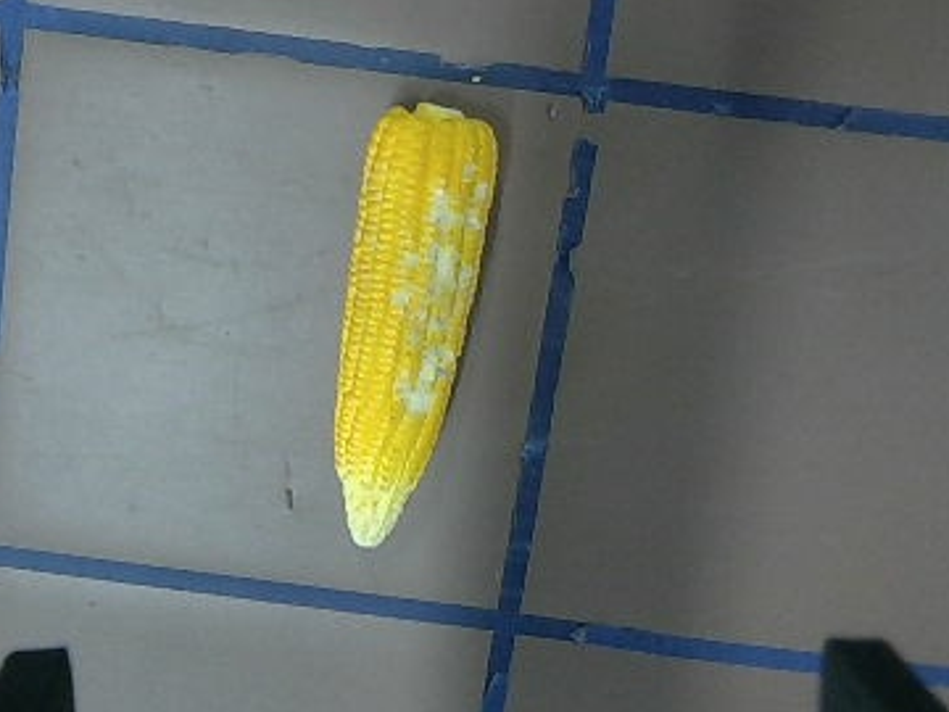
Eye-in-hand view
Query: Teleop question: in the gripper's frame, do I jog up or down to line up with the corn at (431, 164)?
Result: up
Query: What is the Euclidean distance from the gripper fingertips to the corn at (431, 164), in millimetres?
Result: approx 313mm
